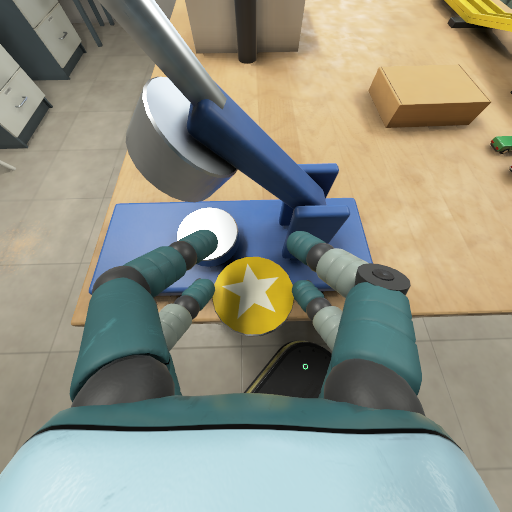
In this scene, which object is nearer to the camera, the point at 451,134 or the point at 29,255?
the point at 451,134

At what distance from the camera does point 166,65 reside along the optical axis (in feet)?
0.267

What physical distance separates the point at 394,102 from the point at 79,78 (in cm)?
275.0

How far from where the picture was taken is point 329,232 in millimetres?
174

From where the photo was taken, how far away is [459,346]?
0.903 metres

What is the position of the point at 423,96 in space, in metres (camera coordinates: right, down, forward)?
(0.291, -0.277, 0.333)

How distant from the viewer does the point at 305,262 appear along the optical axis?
104 mm

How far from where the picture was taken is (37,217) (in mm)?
1191

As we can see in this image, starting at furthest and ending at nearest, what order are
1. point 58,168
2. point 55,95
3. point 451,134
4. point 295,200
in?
point 55,95 → point 58,168 → point 451,134 → point 295,200

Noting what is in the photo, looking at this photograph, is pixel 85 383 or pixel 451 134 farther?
pixel 451 134

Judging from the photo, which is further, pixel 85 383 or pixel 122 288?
pixel 122 288

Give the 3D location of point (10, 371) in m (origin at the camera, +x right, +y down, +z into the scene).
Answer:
(-1.113, 0.524, 0.870)

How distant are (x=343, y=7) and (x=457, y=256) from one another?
0.803m

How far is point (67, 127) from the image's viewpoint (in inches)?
59.78

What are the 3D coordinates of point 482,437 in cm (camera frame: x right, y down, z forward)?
(91.4, 73.3, 77.5)

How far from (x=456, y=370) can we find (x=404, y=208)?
3.499ft

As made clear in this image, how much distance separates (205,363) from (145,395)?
985 millimetres

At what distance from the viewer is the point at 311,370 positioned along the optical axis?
25.78 inches

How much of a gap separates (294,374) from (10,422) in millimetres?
1198

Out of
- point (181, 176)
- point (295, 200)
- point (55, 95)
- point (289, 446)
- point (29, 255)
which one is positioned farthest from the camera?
point (55, 95)

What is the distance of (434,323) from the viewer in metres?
0.943

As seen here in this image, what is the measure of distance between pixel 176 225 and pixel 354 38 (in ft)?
2.232

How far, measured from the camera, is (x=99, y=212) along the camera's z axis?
3.951 ft
